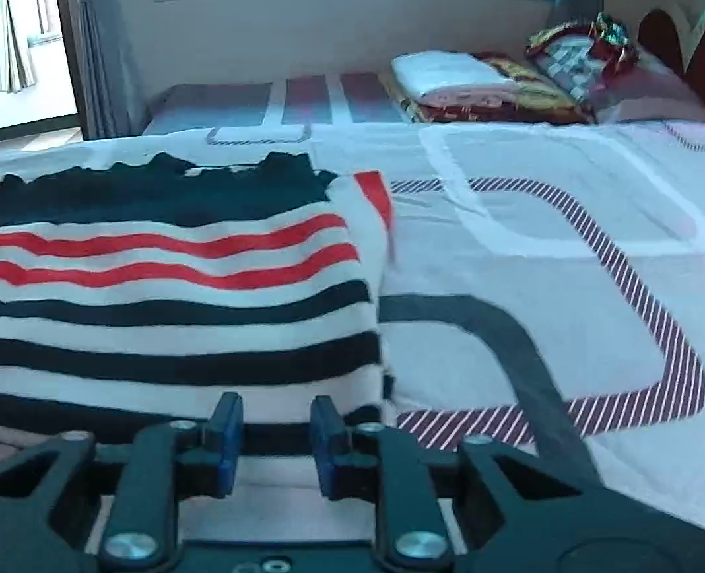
- Could you tell me how far apart the bed at column 587, row 251 and the spot at pixel column 558, row 177 really are (inches)? No need to be exact. Use a full sentence.
- From the bed at column 587, row 251 to the spot at pixel column 558, row 177 it is 5 inches.
- How far into the scene is the bed at column 587, row 251, counting from the camera (inches)? No need to be exact. Use a full sentence.
- Measured from the camera, the bed at column 587, row 251 is 13 inches away.
- How far from the camera would you say the spot at pixel column 286, row 11 is (inches)? No need to be exact. Use a full sentence.
- The camera's distance to the spot at pixel column 286, row 11 comes out to 66 inches.
